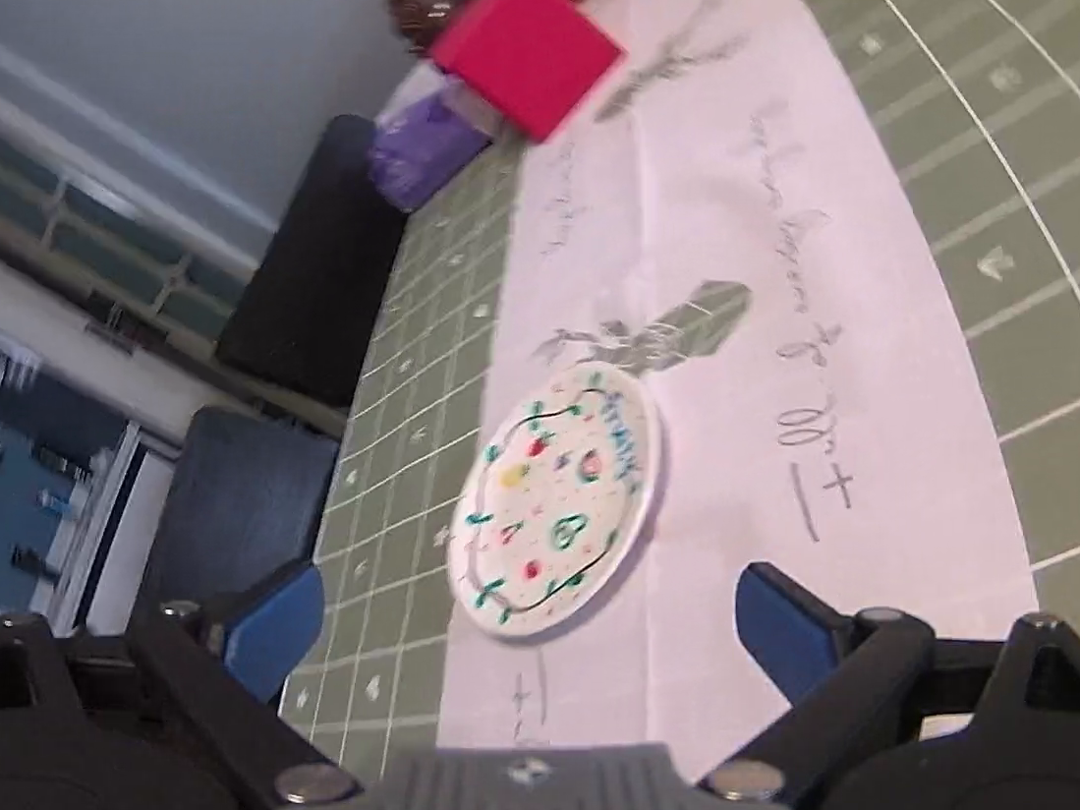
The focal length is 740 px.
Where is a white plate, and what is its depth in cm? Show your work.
Pixel: (556, 494)
Opposite edges: (475, 621), (636, 380)
Apparent size = sqrt((636 - 475)^2 + (621 - 380)^2) = 290 px
Physical size: about 14.6 cm
Depth = focal length * physical size / apparent size = 740 * 14.6 / 290 = 37.3 cm
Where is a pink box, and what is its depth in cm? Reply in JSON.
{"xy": [524, 46], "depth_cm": 58.5}
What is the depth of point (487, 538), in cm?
40.2
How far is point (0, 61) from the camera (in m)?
0.96
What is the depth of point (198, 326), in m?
1.80
